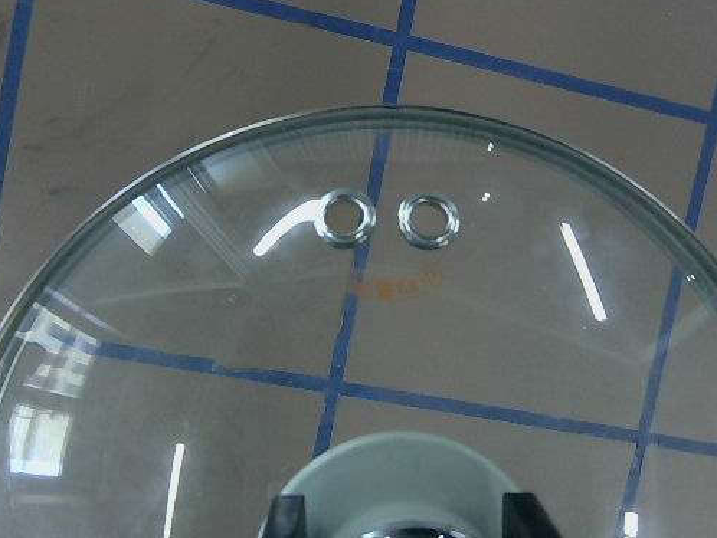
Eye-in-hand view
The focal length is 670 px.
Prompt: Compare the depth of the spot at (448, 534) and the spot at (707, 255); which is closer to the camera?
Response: The spot at (448, 534)

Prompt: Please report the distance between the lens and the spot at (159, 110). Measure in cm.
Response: 43.2 centimeters

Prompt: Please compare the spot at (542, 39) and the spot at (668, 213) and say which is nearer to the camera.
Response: The spot at (668, 213)

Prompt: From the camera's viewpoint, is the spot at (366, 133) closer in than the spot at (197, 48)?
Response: Yes

